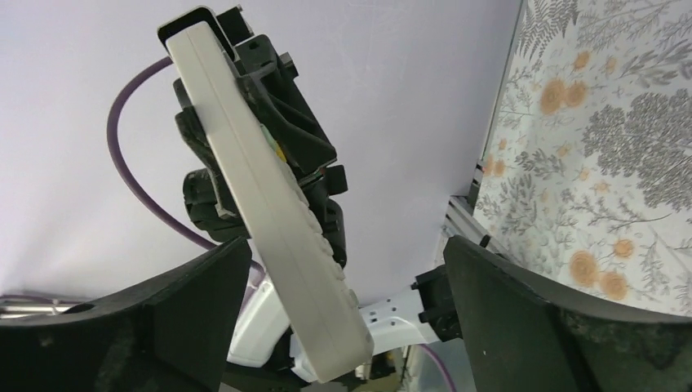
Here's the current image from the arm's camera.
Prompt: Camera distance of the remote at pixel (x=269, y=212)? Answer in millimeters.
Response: Roughly 121 mm from the viewpoint.

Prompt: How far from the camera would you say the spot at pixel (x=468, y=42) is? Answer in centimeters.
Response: 62 cm, roughly.

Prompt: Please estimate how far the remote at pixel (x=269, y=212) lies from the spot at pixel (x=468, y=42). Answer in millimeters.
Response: Close to 622 mm.

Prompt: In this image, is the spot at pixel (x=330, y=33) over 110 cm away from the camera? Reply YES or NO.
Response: NO

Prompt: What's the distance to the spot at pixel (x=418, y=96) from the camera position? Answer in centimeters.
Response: Depth: 65 cm.

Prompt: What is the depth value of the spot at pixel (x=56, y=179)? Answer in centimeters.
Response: It's 65 cm away.

